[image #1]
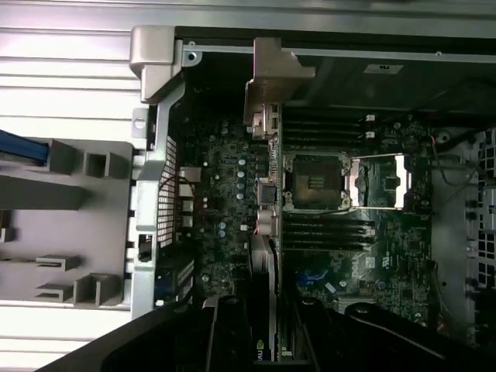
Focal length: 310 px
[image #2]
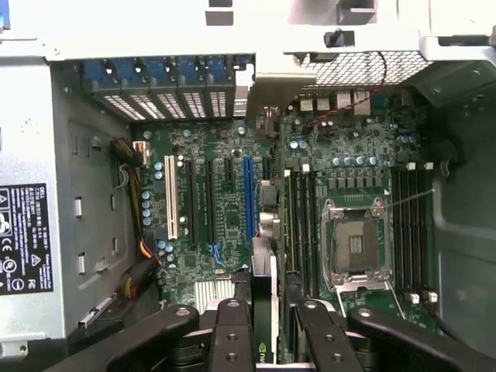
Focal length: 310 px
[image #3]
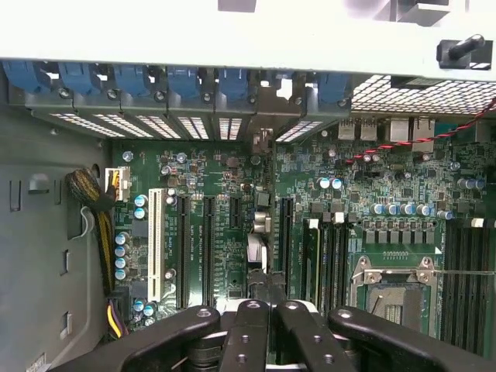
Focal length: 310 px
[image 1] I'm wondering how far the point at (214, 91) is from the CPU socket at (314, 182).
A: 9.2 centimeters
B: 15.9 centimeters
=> B
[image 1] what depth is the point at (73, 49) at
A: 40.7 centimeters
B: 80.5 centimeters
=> A
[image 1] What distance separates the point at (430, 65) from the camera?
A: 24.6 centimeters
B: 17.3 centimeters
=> A
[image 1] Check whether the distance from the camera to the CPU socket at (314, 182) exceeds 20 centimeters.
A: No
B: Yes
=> B
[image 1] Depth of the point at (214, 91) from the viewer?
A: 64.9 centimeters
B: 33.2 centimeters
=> B
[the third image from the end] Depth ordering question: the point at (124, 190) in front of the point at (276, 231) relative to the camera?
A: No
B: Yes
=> A
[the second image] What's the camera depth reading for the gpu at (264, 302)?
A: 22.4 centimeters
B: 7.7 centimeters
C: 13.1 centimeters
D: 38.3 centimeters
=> C
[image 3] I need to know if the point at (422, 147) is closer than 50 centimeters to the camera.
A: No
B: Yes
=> B
